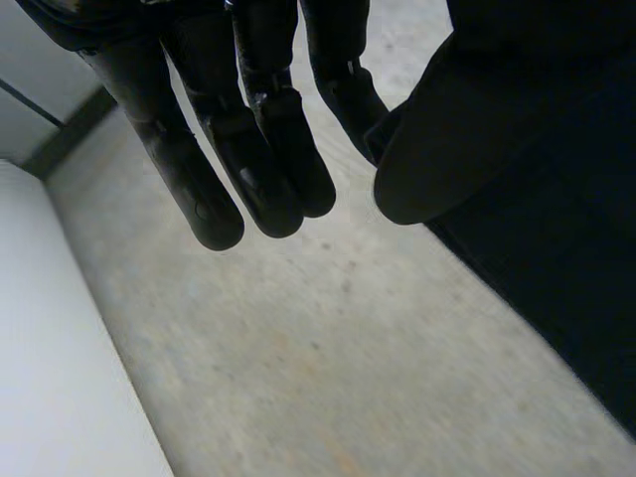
[request] distance from camera to the surface at column 86, row 182?
A) 71 cm
B) 165 cm
C) 108 cm
D) 47 cm
[reply] C)
[request] i need the depth for the surface at column 567, row 420
A) 44 cm
B) 30 cm
C) 66 cm
[reply] A)
[request] checking depth order, the surface at column 248, row 253 or the surface at column 364, row 263 nearer the camera?
A) the surface at column 248, row 253
B) the surface at column 364, row 263
[reply] B)
[request] Is it the surface at column 560, row 399 or the surface at column 79, row 420 that's closer to the camera?
A) the surface at column 79, row 420
B) the surface at column 560, row 399
[reply] B)
[request] What's the z-distance of the surface at column 80, row 150 from the camera?
A) 118 cm
B) 192 cm
[reply] A)
[request] Measure the straight-line distance from the surface at column 80, row 150 to the surface at column 560, row 399.
A) 132 cm
B) 65 cm
C) 268 cm
[reply] A)
